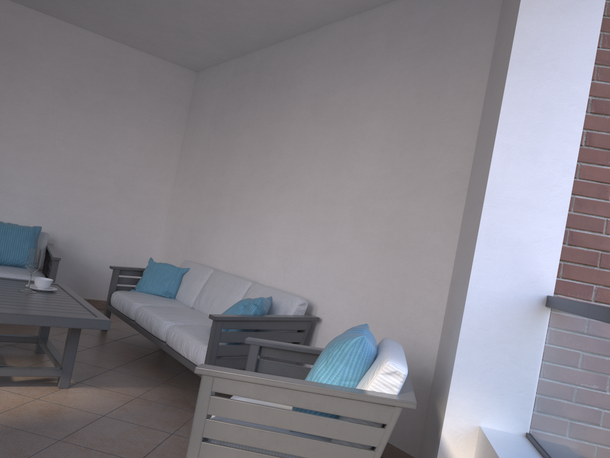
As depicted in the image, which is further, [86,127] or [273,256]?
[86,127]

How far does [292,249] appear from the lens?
410 cm

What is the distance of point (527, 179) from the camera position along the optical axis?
7.53ft

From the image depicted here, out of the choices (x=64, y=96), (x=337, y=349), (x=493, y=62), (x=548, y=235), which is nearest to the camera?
(x=337, y=349)

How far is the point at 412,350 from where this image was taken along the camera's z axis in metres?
3.01

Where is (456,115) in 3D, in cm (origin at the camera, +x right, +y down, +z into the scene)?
(87, -66, 306)

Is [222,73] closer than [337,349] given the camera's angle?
No

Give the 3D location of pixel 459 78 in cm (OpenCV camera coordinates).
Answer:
(90, -88, 308)

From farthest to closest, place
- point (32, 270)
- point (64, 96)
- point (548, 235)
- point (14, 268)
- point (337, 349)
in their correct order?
1. point (64, 96)
2. point (14, 268)
3. point (32, 270)
4. point (548, 235)
5. point (337, 349)

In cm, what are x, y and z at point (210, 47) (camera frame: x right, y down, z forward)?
(-95, -183, 533)

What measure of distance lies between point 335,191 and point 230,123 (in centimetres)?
199

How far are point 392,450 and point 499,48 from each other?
7.39 ft

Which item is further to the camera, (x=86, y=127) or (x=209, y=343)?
(x=86, y=127)

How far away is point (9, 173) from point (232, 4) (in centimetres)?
284

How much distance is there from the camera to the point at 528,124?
7.57 ft

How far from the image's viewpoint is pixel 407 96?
11.1 ft

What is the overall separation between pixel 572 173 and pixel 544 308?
0.59 metres

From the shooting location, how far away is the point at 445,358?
2.55m

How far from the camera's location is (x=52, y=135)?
17.8 feet

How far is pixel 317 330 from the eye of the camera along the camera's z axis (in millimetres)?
3703

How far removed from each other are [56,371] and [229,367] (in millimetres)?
1011

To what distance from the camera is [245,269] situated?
462 cm

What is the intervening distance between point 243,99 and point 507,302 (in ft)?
12.0
